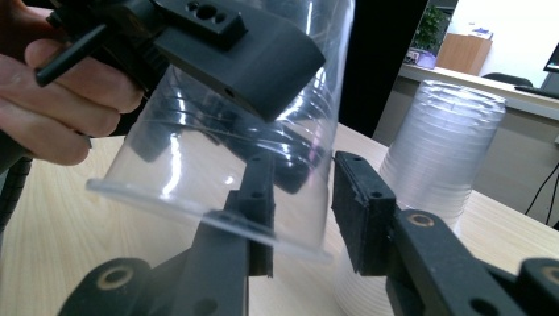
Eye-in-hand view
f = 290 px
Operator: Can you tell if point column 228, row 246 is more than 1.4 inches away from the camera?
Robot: yes
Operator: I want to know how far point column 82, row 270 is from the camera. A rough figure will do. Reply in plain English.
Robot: Its depth is about 9 inches.
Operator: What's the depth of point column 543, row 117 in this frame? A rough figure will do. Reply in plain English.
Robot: Around 45 inches.
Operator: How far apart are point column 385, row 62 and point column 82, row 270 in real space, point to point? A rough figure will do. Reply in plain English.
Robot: They're about 52 inches apart.
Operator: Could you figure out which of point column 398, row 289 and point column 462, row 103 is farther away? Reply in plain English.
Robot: Point column 462, row 103 is deeper.
